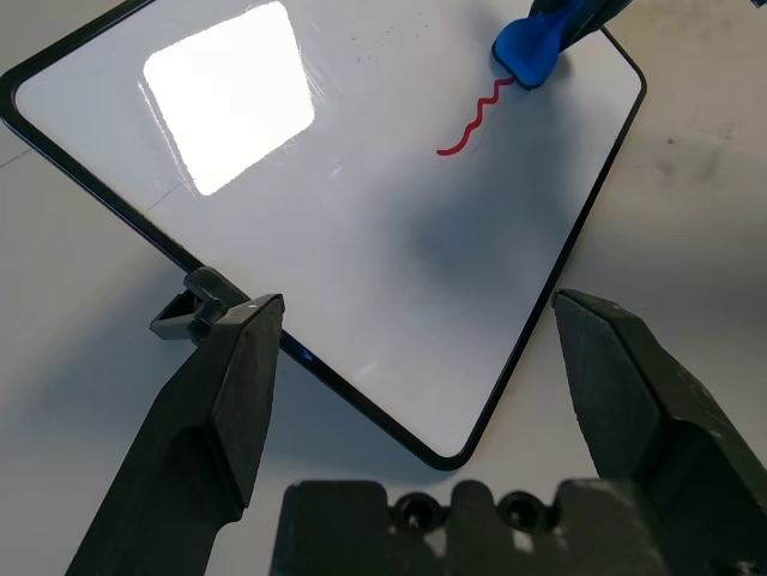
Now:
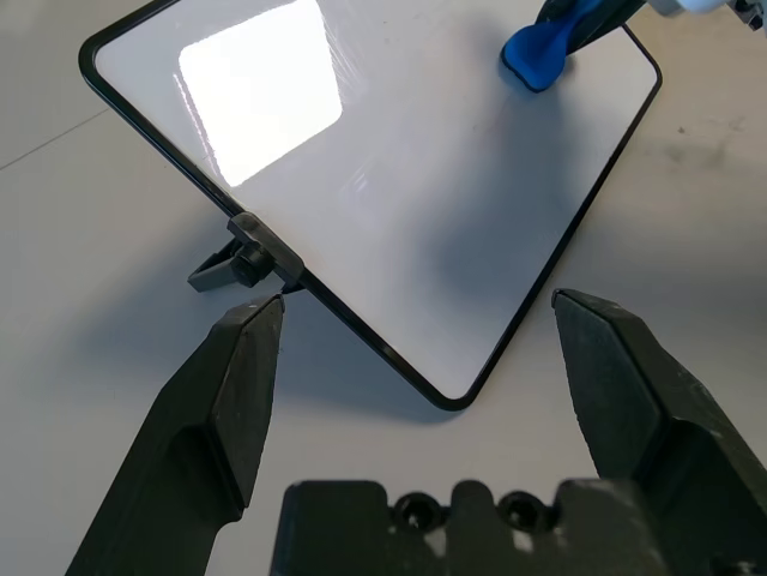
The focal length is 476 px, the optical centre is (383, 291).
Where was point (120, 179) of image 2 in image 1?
[80, 215]
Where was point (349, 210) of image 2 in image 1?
[323, 253]
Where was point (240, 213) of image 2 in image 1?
[197, 268]
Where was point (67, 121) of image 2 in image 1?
[20, 155]
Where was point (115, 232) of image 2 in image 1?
[76, 273]
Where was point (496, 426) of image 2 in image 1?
[495, 462]
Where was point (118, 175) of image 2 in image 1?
[77, 211]
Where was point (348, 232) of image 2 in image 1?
[322, 278]
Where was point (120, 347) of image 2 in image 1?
[84, 399]
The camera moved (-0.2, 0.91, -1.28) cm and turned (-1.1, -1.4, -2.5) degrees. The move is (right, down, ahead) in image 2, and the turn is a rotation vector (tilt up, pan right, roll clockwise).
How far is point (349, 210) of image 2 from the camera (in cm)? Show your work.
In image 1: (323, 253)
Lens distortion: small
Without the rotation = (323, 253) rotated by (1.1, 1.4, 2.5) degrees = (337, 242)
Disparity in y = 242 - 210 = 32 px
Pixels from centre = 242 - 291 = -49 px
Depth = (focal length * move down - pixels from centre * move ahead) / disparity = (476 * 0.91 - (-49) * (-1.28)) / 32 = (433.16 - 62.72) / 32 = 370.44 / 32 = 11.6 cm
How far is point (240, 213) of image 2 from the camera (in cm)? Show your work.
In image 1: (197, 268)
Lens distortion: small
Without the rotation = (197, 268) rotated by (1.1, 1.4, 2.5) degrees = (211, 251)
Disparity in y = 251 - 213 = 38 px
Pixels from centre = 251 - 291 = -40 px
Depth = (focal length * move down - pixels from centre * move ahead) / disparity = (476 * 0.91 - (-40) * (-1.28)) / 38 = (433.16 - 51.2) / 38 = 381.96 / 38 = 10.1 cm
